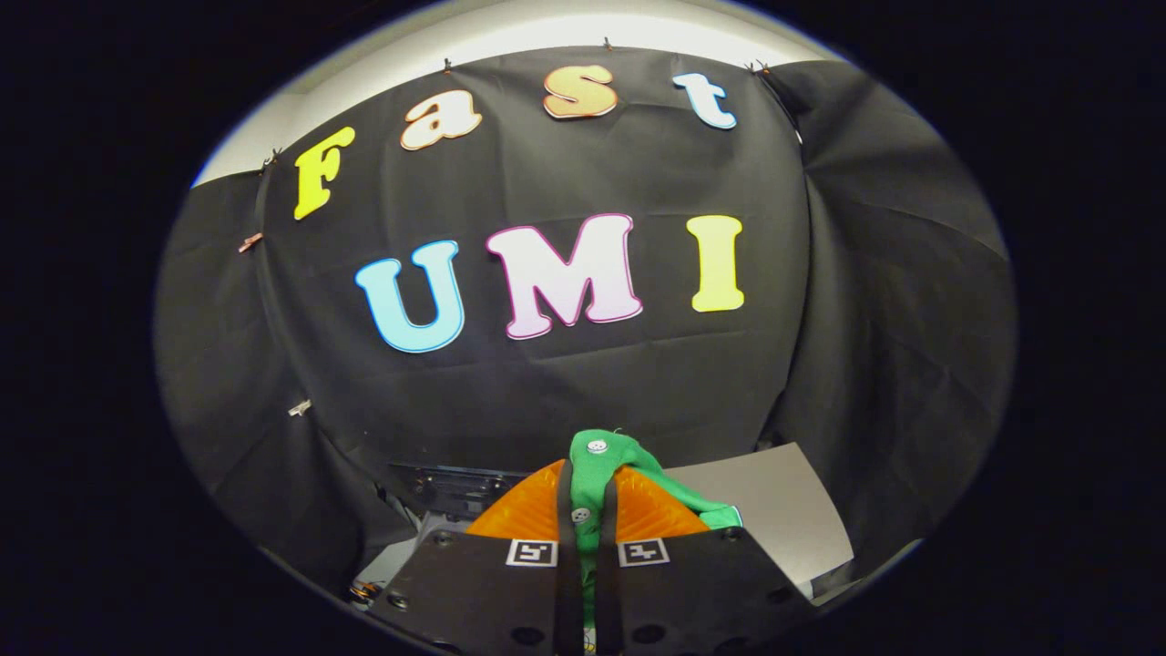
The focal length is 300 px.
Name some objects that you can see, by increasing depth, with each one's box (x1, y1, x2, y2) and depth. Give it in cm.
blue letter U: [355, 241, 465, 353]; 63.6 cm
yellow letter I: [687, 215, 744, 313]; 69.2 cm

